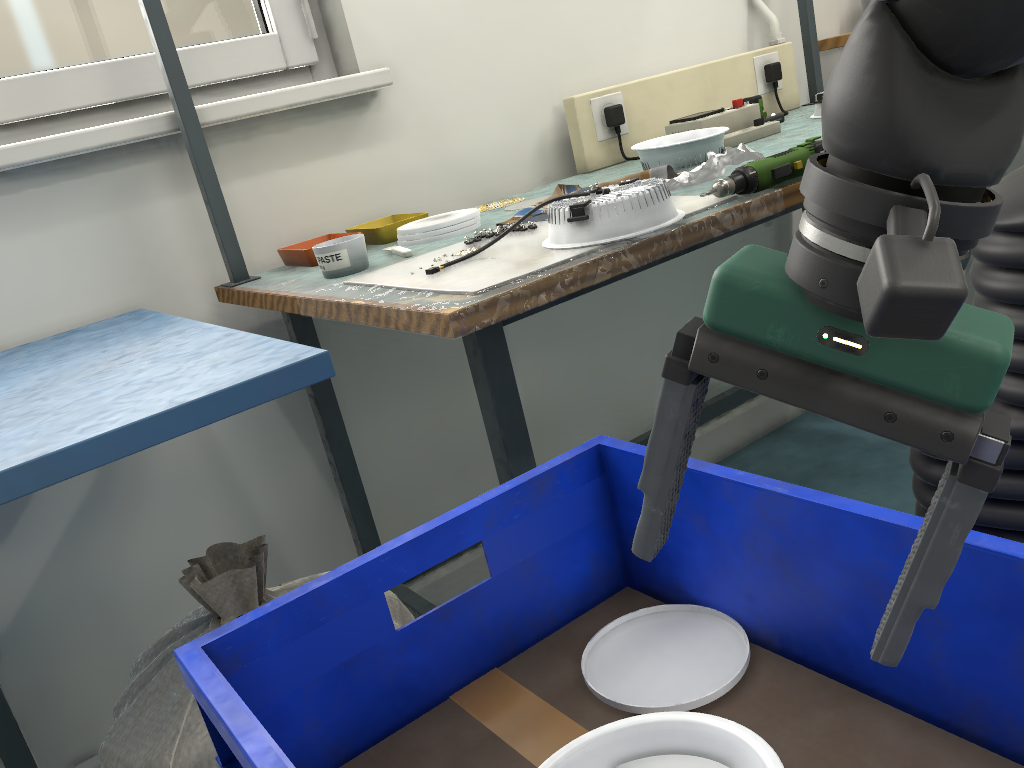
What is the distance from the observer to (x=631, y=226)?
0.97 meters

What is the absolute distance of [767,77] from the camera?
2020 mm

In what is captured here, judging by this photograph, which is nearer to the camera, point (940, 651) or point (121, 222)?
point (940, 651)

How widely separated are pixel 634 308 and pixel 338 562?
0.84 metres

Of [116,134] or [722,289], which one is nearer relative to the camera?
[722,289]

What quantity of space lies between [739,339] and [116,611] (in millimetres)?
1367

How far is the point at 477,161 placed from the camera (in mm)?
1734

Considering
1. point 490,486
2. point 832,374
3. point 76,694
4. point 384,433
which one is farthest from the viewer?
point 490,486

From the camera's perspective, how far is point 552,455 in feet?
6.31

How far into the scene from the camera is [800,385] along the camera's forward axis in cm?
35.9

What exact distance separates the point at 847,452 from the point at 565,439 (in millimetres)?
676

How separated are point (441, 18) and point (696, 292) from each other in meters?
0.85

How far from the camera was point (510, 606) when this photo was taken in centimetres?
77.3

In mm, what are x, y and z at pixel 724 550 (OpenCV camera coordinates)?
(168, 132, 718)

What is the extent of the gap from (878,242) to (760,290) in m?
0.08

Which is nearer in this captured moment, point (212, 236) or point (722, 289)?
point (722, 289)

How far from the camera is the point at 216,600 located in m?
0.92

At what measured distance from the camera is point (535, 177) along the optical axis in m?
1.81

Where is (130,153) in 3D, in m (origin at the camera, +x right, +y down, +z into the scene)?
(-0.585, -0.353, 1.388)

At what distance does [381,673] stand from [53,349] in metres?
0.76

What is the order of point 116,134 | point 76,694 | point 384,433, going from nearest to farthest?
point 116,134, point 76,694, point 384,433

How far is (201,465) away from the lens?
150.7cm

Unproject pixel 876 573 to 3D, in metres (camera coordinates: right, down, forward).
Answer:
(0.240, 0.125, 0.597)
